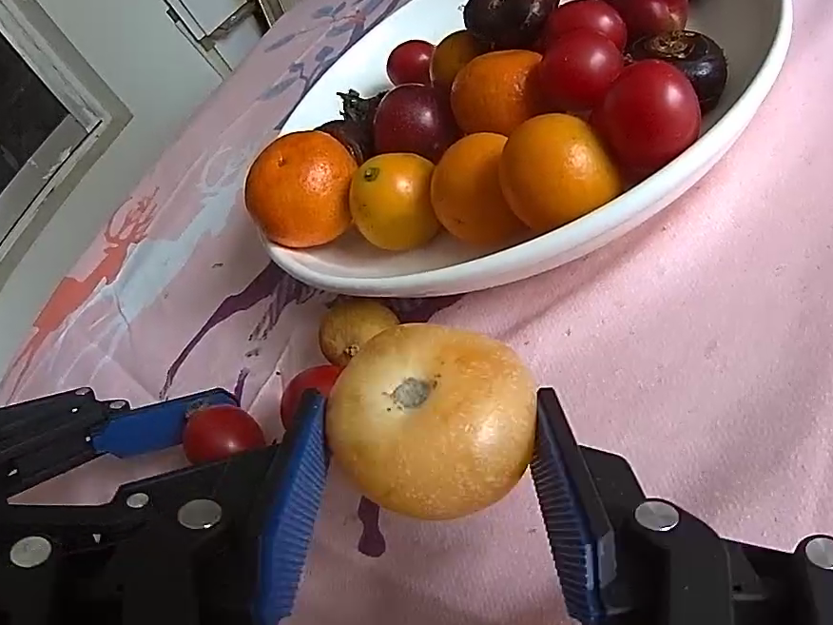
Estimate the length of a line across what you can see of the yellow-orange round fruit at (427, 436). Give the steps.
Physical size ≈ 3.9 cm
Endpoints: (414, 517), (446, 327)
Apparent size = √((446 − 414)² + (517 − 327)²) = 193 px
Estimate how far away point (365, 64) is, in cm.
33.7
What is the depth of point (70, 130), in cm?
126.2
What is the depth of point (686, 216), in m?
0.176
